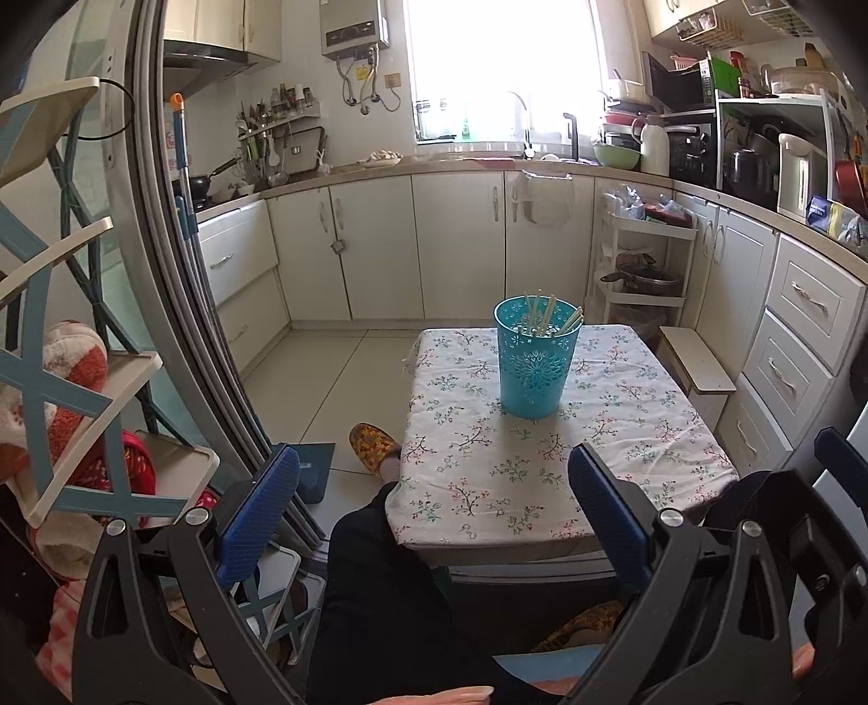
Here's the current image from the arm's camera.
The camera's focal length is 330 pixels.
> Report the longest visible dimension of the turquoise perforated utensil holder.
Approx. 193 mm.
